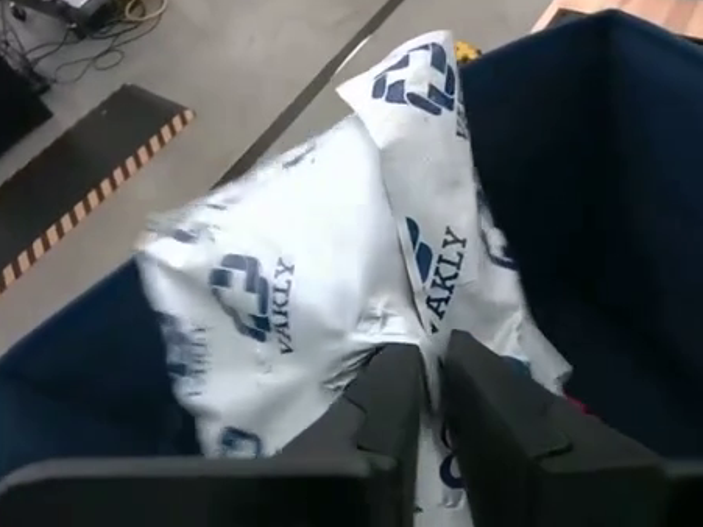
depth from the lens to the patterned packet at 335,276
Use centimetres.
10.5
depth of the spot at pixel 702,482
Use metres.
0.033
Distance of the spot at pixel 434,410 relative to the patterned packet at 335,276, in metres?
0.034
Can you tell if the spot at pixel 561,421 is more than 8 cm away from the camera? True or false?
False
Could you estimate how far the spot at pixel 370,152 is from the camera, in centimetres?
10.9
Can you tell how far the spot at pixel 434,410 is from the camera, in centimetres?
10.3
